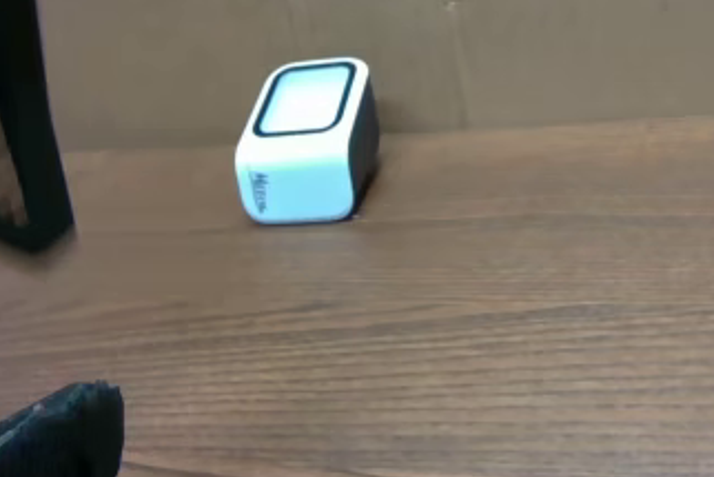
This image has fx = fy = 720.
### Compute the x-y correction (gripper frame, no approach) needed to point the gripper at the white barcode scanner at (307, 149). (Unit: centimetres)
Go 11.6 cm to the left and 13.6 cm down.

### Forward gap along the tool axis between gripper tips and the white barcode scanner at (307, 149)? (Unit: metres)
About 0.399 m, forward only.

